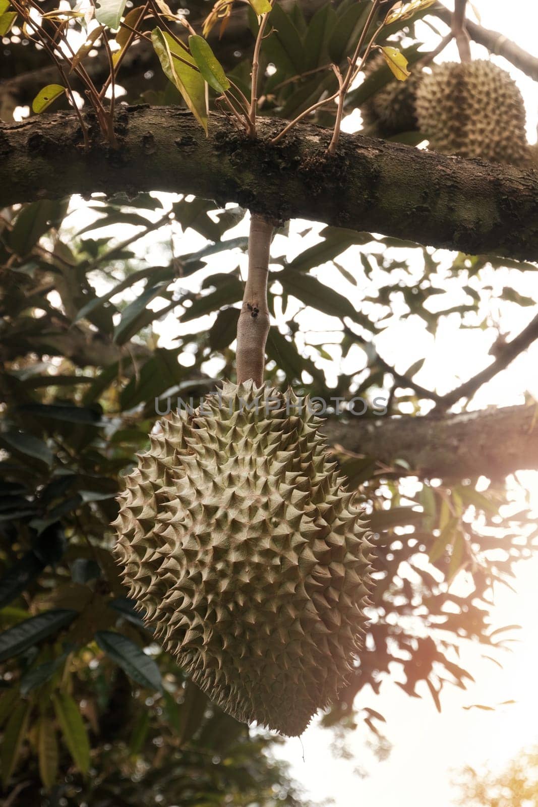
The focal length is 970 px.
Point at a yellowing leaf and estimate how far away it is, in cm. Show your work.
Pixel: (182, 73)
Opposite edges: (157, 28), (206, 133)
Size in the image = sqrt((206 - 157)^2 + (133 - 28)^2) = 116 px
Physical size ≈ 7.2 cm
Distance = focal length * physical size / size in the image = 970 * 7.2 / 116 = 60.2 cm
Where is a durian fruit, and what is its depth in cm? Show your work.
Pixel: (247, 555)
Opposite edges: (211, 395), (291, 734)
Size in the image = sqrt((291 - 211)^2 + (734 - 395)^2) = 348 px
Physical size ≈ 24.6 cm
Distance = focal length * physical size / size in the image = 970 * 24.6 / 348 = 68.6 cm
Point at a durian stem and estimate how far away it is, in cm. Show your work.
Pixel: (255, 306)
Opposite edges: (247, 380), (261, 217)
Size in the image = sqrt((261 - 247)^2 + (380 - 217)^2) = 164 px
Physical size ≈ 12.1 cm
Distance = focal length * physical size / size in the image = 970 * 12.1 / 164 = 71.6 cm
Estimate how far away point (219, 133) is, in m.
0.716
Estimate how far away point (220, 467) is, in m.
0.698
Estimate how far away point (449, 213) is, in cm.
74.4
